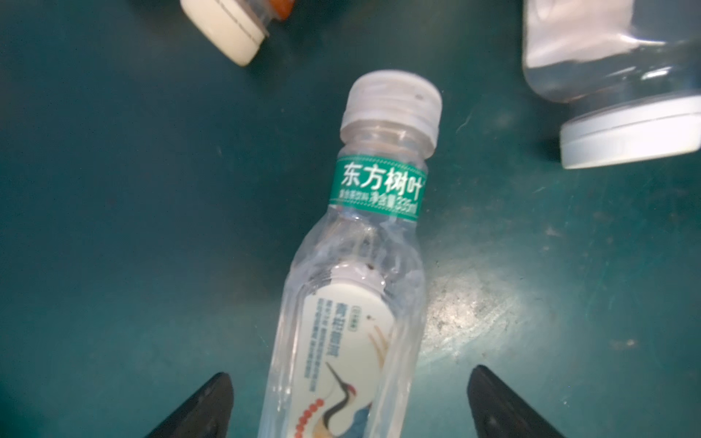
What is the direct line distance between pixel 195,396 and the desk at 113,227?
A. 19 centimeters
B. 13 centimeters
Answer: B
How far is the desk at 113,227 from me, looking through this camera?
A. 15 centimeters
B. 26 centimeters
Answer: A
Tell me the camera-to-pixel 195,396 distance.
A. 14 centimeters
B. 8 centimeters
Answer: B
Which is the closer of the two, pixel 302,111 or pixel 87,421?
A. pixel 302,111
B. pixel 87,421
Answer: A
